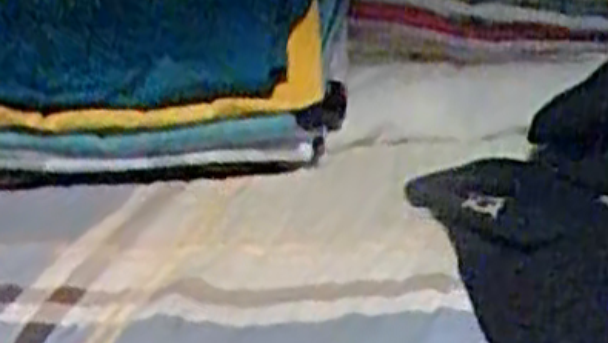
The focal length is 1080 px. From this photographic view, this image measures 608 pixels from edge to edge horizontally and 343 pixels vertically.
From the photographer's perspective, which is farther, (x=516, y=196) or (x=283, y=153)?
(x=283, y=153)

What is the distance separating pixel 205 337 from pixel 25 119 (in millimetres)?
347

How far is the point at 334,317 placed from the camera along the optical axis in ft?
2.078

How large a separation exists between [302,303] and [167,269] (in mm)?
127

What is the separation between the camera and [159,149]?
86.7 centimetres

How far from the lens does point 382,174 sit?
2.666ft

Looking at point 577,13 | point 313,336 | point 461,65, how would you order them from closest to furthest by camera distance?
point 313,336 < point 577,13 < point 461,65

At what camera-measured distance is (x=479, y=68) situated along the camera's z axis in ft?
3.278

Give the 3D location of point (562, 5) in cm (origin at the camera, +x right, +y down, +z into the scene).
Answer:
(20.0, -12.9, 82.4)

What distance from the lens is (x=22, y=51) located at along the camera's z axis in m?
0.923

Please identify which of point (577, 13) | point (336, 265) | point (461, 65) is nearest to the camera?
point (336, 265)

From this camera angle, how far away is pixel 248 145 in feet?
2.790

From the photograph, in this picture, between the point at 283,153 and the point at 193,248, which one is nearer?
the point at 193,248

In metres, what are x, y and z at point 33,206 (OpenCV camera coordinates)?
(-0.212, 0.028, 0.865)

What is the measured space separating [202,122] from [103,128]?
0.275 feet

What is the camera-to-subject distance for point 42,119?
88.9cm

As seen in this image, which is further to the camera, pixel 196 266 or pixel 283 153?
pixel 283 153

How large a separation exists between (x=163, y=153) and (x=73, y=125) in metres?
0.081

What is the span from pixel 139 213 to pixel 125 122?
91 millimetres

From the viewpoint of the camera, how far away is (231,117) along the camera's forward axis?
2.768 feet

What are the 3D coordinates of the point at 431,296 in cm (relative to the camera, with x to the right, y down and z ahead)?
(7.6, 7.4, 63.7)

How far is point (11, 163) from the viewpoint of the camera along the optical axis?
893 millimetres

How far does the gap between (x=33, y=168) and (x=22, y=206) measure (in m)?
0.034
